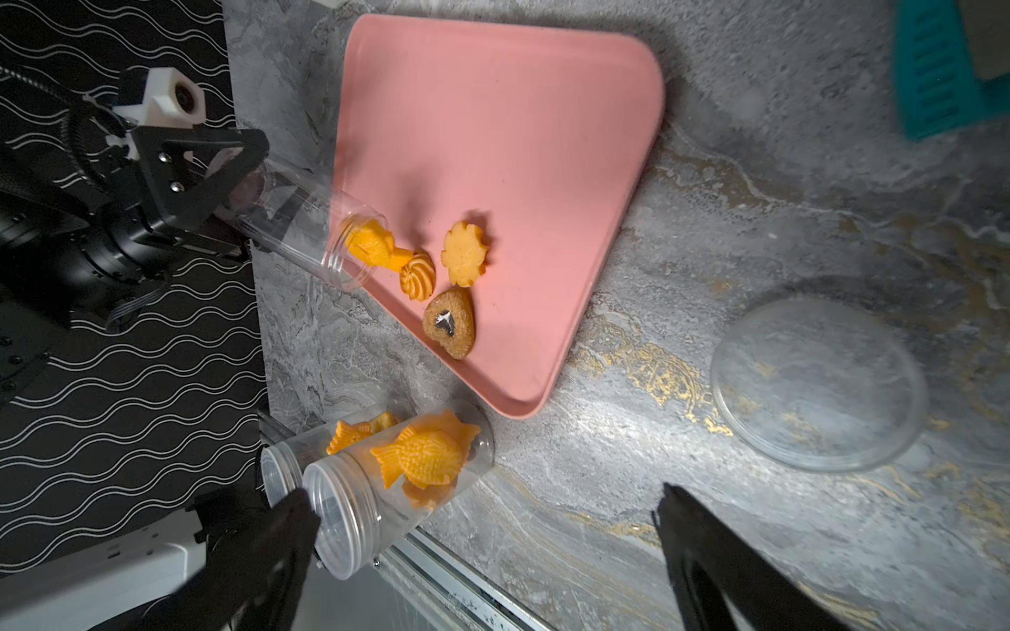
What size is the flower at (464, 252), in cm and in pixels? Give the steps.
True size ≈ 4.3 cm
Opposite edges: (458, 285), (470, 223)
Size in pixels = √((470 - 458)² + (285 - 223)²) = 63 px
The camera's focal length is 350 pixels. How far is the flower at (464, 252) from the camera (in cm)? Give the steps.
Depth = focal length · true size / size in pixels = 350 · 4.3 / 63 = 23.9 cm
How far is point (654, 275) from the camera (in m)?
0.19
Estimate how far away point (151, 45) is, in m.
0.58
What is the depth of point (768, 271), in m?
0.16
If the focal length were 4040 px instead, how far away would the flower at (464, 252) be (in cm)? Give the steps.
Depth = focal length · true size / size in pixels = 4040 · 4.3 / 63 = 275.7 cm
